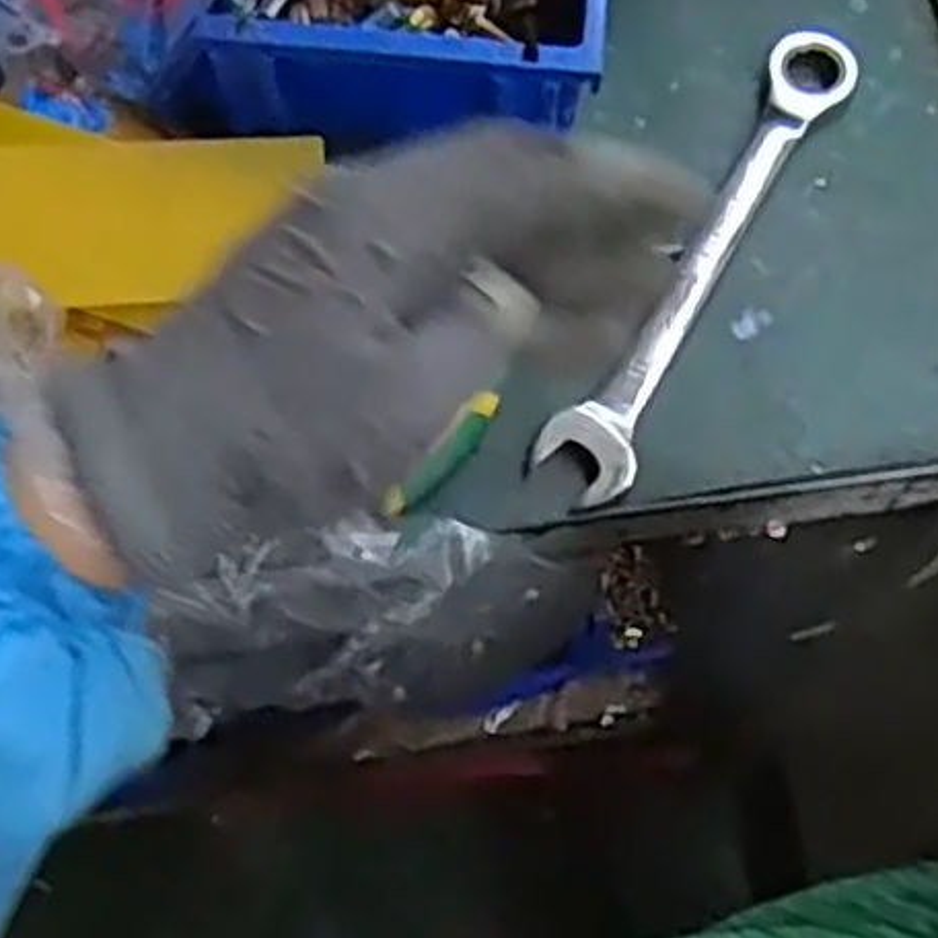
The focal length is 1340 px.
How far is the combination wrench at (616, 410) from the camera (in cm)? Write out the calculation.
Edges: (852, 53), (577, 507)
True size parallel to the image plane ~ 19.2 cm
Size in the image = sqrt((852 - 577)**2 + (507 - 53)**2) = 531 px
Distance = focal length * true size / size in the image = 1340 * 19.2 / 531 = 48.5 cm
